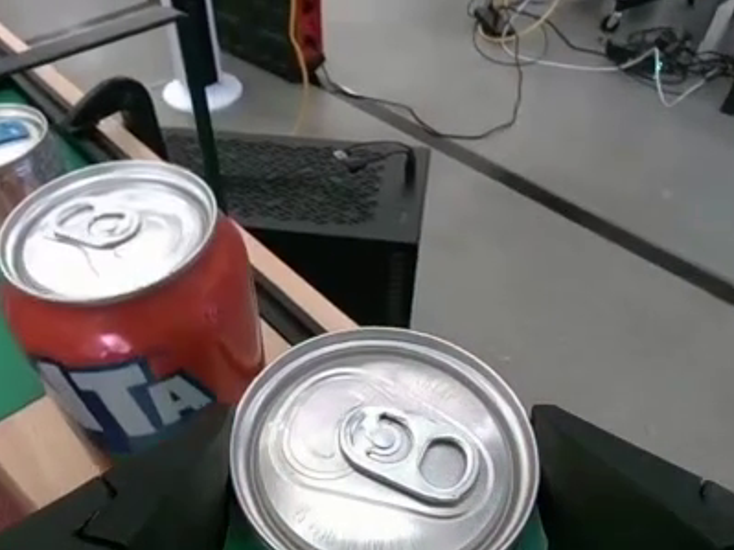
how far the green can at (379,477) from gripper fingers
About 1.8 cm straight-line.
